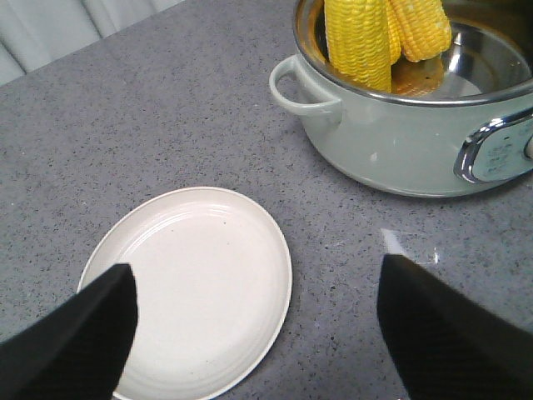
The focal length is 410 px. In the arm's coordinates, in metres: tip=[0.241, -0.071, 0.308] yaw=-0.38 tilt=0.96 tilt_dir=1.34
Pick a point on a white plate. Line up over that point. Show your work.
White plate: at (199, 284)
Going straight down, the gripper lands at: (314, 388)
Error right in the picture ≈ -0.098 m
Error up in the picture ≈ 0.086 m
Picture right, in the arm's axes = (cos(yaw), sin(yaw)) = (cos(-0.38), sin(-0.38)) = (0.929, -0.371)
Picture up, in the arm's axes = (-sin(yaw), cos(yaw)) = (0.371, 0.929)
Move = error right × picture right + error up × picture up = -0.098 × (0.929, -0.371) + 0.086 × (0.371, 0.929) = (-0.059, 0.116) m
Target = tip + move = (0.241, -0.071) + (-0.059, 0.116) = (0.182, 0.045) m
Length of the move = √((-0.059)² + 0.116²) = 0.130 m
Already lined up (within 0.02 m)? 0.130 ≥ 0.02, so no
